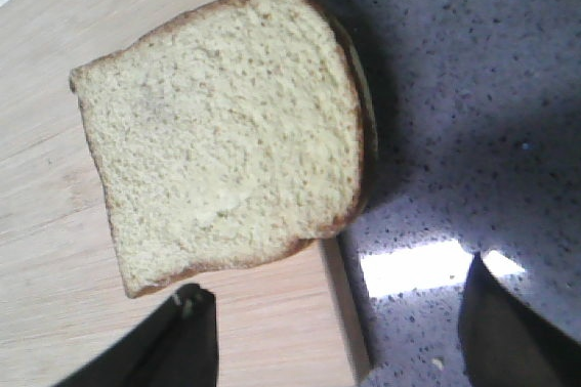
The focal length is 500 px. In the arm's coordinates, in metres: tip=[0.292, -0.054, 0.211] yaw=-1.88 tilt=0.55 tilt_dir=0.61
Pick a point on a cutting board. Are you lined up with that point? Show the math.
Cutting board: pixel (290, 336)
Spot straight below the gripper: (446, 245)
Offset right in the image ~ -0.067 m
Offset up in the image ~ -0.042 m
Image right, in the arm's axes = (cos(yaw), sin(yaw)) = (cos(-1.88), sin(-1.88)) = (-0.304, -0.953)
Image up, in the arm's axes = (-sin(yaw), cos(yaw)) = (0.953, -0.304)
Move = offset right * image right + offset up * image up = -0.067 * (-0.304, -0.953) + (-0.042) * (0.953, -0.304) = (-0.020, 0.077) m
Target = tip + move = (0.292, -0.054) + (-0.020, 0.077) = (0.272, 0.023) m
Length of the move = sqrt((-0.020)**2 + 0.077**2) = 0.080 m
Lined up (within 0.02 m)? 0.080 >= 0.02, so no
